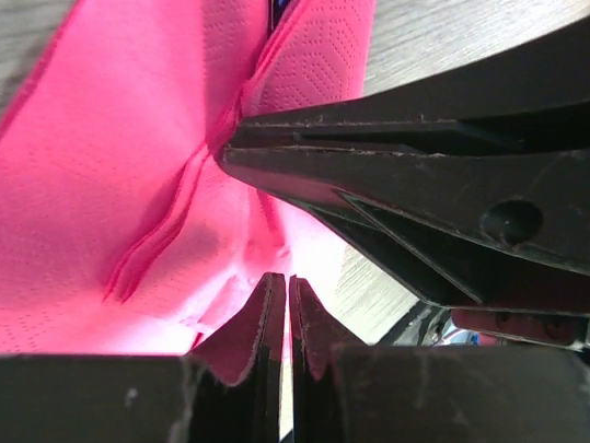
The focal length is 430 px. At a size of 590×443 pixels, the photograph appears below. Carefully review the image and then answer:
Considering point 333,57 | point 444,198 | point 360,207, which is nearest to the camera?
point 444,198

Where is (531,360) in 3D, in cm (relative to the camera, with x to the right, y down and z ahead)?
(1.9, 1.1, 3.3)

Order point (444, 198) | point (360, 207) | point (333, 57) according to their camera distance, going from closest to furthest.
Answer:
point (444, 198) < point (360, 207) < point (333, 57)

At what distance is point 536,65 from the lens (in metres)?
0.080

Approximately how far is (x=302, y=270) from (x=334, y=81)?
7.6 cm

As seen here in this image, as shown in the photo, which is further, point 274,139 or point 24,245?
point 274,139

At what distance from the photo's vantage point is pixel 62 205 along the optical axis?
0.326 feet

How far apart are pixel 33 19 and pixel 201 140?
5.0 centimetres

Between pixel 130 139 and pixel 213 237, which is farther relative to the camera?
pixel 213 237

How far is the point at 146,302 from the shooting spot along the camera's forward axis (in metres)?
0.129

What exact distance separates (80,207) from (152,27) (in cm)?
4.5

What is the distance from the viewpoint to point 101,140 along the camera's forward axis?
3.89 inches

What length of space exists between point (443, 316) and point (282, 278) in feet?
1.312

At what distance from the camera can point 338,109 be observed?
105 millimetres

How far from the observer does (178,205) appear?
12.1 centimetres

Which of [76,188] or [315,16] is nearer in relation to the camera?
[76,188]

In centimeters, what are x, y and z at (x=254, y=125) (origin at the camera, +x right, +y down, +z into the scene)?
(-1.1, -2.6, 11.9)

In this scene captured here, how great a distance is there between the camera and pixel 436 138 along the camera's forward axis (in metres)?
0.094

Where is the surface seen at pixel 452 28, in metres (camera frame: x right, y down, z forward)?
(0.075, -0.091, 0.204)

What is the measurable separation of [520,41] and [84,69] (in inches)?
11.27

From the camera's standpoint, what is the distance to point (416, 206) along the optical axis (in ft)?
0.277

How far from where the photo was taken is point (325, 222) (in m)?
0.128
